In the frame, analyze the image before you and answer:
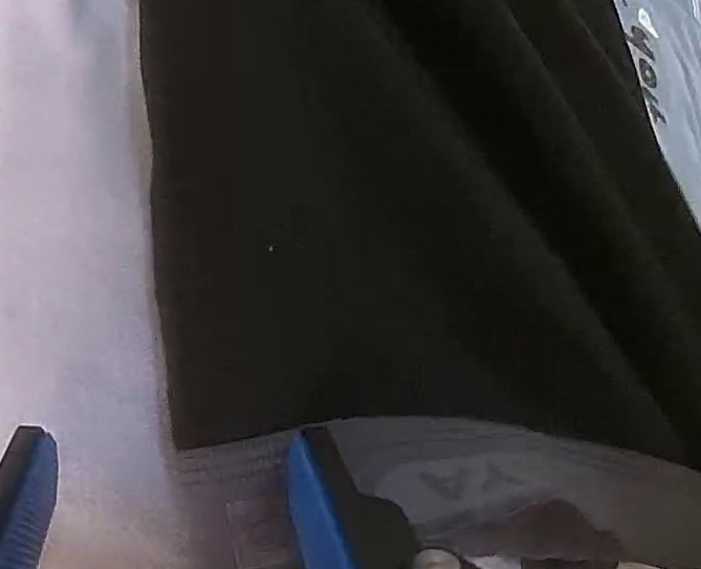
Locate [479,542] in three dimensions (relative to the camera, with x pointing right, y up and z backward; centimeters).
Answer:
(3.6, -6.5, -15.7)

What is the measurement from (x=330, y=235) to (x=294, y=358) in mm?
30

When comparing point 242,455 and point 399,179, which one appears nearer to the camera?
point 242,455

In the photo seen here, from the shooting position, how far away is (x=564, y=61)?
0.674ft

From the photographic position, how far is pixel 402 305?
152mm

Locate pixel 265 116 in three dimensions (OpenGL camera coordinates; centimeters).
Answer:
(-1.9, 3.8, -14.4)

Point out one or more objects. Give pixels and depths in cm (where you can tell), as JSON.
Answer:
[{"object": "grey inner waistband", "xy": [556, 485]}, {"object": "black garment", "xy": [380, 88], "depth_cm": 15.9}]

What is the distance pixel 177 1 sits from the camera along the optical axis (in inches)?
5.63

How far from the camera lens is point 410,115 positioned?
0.161m

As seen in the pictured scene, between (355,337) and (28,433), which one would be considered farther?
(355,337)

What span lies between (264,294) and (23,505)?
0.068 m

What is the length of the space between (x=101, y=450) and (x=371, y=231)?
0.078m

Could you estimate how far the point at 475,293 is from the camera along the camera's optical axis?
0.162 meters

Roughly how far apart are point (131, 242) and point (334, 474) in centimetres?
6.5

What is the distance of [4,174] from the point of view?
0.381 ft

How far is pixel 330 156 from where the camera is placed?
15.0 cm

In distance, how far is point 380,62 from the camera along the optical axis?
0.161 m

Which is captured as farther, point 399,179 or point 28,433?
point 399,179
